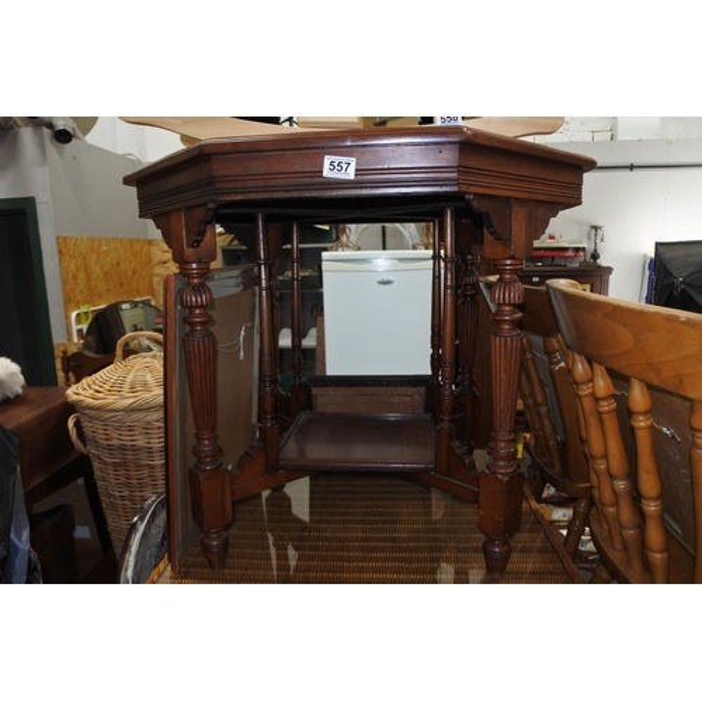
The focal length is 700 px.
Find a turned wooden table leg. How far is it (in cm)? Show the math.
Position in the image: (202, 374)
Endpoints: (188, 211), (216, 567)
Apparent span = √((216 - 188)² + (567 - 211)²) = 357 px
Physical span ≈ 66.0 cm
Depth = focal length × physical span / apparent span = 700 × 66.0 / 357 = 129.4 cm
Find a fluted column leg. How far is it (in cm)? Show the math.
Position in the image: (503, 421)
Endpoints: (497, 570), (508, 259)
Apparent span = √((508 - 497)² + (570 - 259)²) = 311 px
Physical span ≈ 56.3 cm
Depth = focal length × physical span / apparent span = 700 × 56.3 / 311 = 126.7 cm
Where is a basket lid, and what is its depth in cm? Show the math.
Position in the image: (124, 381)
Endpoints: (72, 403), (162, 361)
Apparent span = √((162 - 72)² + (403 - 361)²) = 99 px
Physical span ≈ 23.4 cm
Depth = focal length × physical span / apparent span = 700 × 23.4 / 99 = 165.5 cm
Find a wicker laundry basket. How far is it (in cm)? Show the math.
Position in the image: (122, 433)
Endpoints: (120, 553), (128, 334)
Apparent span = √((128 - 120)² + (553 - 334)²) = 219 px
Physical span ≈ 51.7 cm
Depth = focal length × physical span / apparent span = 700 × 51.7 / 219 = 165.3 cm
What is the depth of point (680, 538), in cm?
114.8
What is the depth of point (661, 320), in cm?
88.6
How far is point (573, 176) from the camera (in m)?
1.271
